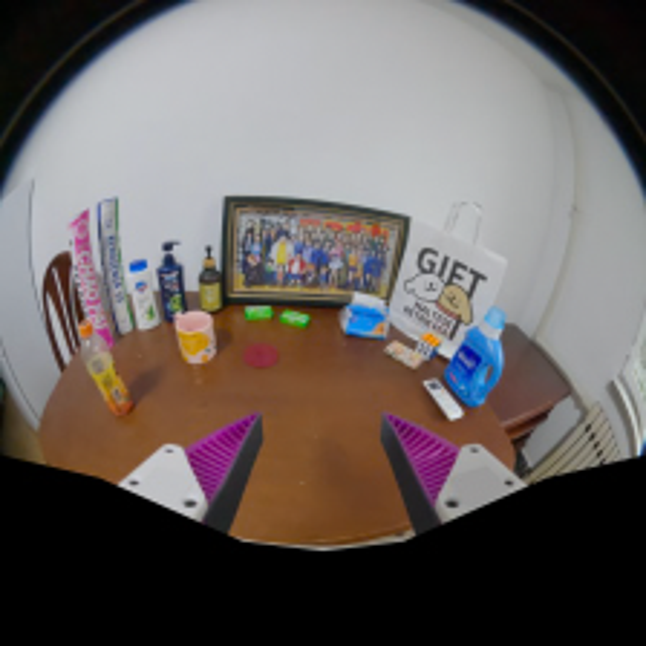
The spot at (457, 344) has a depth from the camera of 26.8 inches.
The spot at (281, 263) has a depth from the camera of 31.3 inches.
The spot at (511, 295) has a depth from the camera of 45.8 inches.
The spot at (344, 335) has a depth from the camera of 29.3 inches.
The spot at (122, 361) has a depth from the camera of 19.3 inches.
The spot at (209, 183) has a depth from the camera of 26.2 inches.
